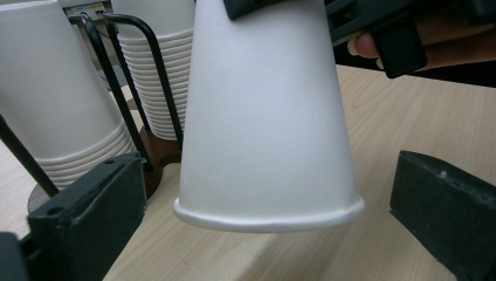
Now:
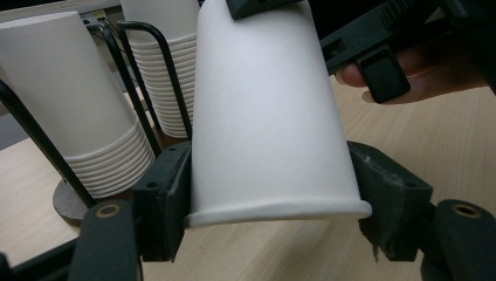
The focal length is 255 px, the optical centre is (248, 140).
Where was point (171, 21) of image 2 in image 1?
[162, 16]
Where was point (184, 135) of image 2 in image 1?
[174, 137]
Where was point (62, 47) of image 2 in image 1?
[37, 38]
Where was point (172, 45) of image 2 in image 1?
[163, 41]
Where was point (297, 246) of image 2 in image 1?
[288, 265]
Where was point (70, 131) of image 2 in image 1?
[46, 131]
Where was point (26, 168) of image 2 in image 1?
[4, 165]
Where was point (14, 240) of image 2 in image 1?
out of view
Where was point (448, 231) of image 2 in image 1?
on the gripper
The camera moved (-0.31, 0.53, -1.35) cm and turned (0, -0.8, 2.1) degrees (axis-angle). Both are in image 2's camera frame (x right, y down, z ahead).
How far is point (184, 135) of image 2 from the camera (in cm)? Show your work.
Same point in image 1: (174, 137)
Lens distortion: small
With the camera's turn undone = (174, 137) rotated by (0, 0.8, -2.1) degrees = (178, 140)
Parallax in x = 178 - 184 = -6 px, too small to triangulate
Depth ≈ 26.5 cm
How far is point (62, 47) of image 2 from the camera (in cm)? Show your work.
Same point in image 1: (37, 38)
Lens distortion: small
With the camera's turn undone = (37, 38) rotated by (0, 0.8, -2.1) degrees = (39, 47)
Parallax in x = 39 - 62 = -23 px
Pixels from centre = 39 - 248 = -209 px
Depth = (focal length · move right - pixels from centre · move ahead) / parallax = (255 · (-0.31) - (-209) · (-1.35)) / (-23) = (-79.05 - 282.15) / (-23) = -361.2 / (-23) = 15.7 cm
